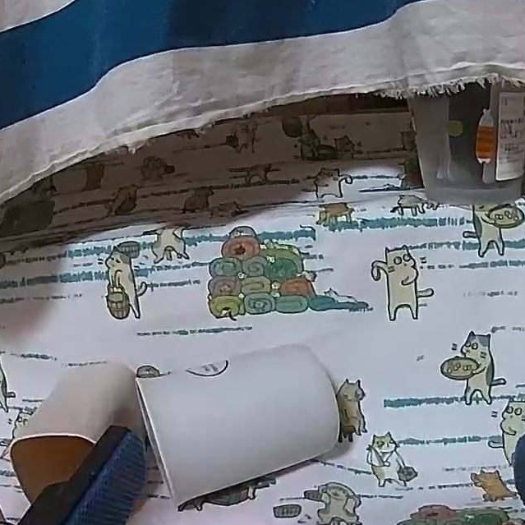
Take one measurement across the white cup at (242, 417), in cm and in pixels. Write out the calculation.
Actual size ≈ 7.2 cm
Edge pixels: (223, 362), (263, 475)
Size in pixels = √((263 − 223)² + (475 − 362)²) = 120 px
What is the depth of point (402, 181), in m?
0.416
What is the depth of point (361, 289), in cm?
34.8
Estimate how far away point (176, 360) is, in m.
0.356
